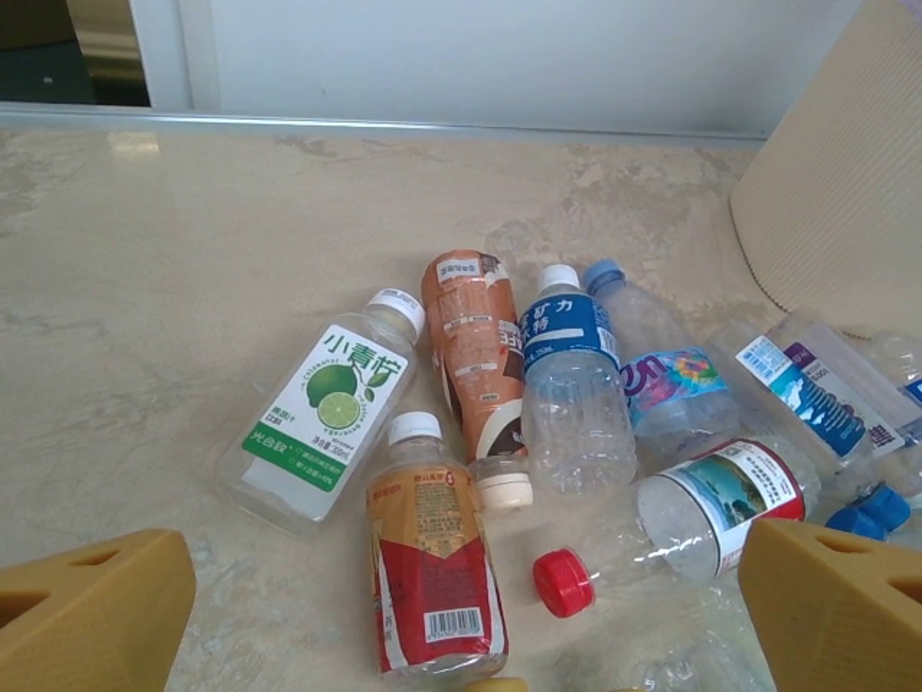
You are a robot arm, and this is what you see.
**In the camera image, which way should you not move to go from the lime-labelled bottle at column 285, row 467 toward the red cap at column 558, row 573, right or left?
[A] right
[B] left**
[B]

**Plotting raw top-origin pixel (x, y) centers on a standard y-up chart, which point sits nearer the chart's bottom, the lime-labelled bottle at column 285, row 467 or the red cap at column 558, row 573?
[A] the lime-labelled bottle
[B] the red cap**
[A]

**To list the lime-labelled bottle at column 285, row 467 ahead of the red cap at column 558, row 573 when naming things across the image from one edge to the other, which edge, left or right, do you begin at?
[A] left
[B] right**
[A]

